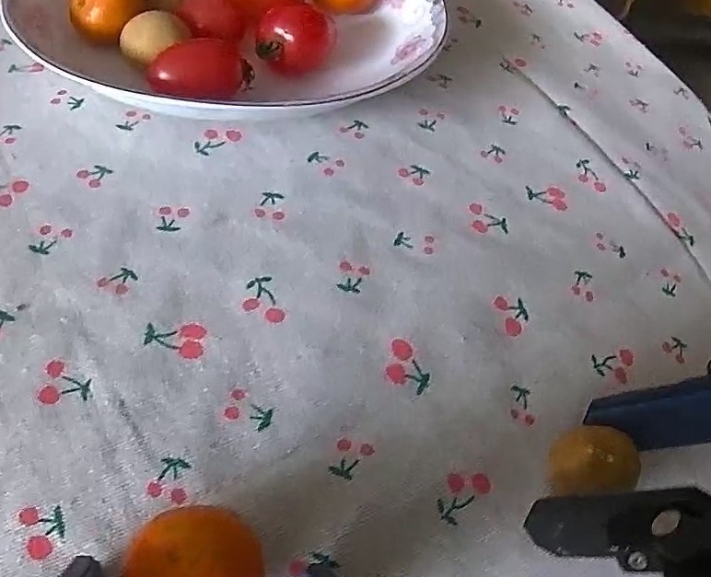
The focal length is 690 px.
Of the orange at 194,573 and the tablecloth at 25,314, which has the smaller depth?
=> The orange
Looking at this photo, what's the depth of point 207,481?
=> 0.169 m
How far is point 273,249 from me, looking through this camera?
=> 0.221 m
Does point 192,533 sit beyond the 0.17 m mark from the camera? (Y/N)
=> N
